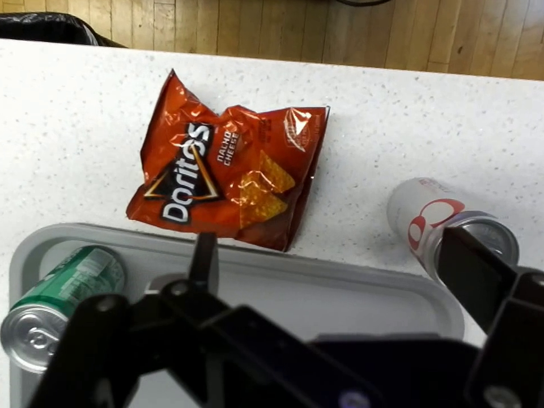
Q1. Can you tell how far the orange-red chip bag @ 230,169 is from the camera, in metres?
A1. around 0.308 metres

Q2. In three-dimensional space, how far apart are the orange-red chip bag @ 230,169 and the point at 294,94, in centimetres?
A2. around 8.6 centimetres

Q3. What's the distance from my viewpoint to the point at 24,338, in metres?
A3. around 0.274 metres

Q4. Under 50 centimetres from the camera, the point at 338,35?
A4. no

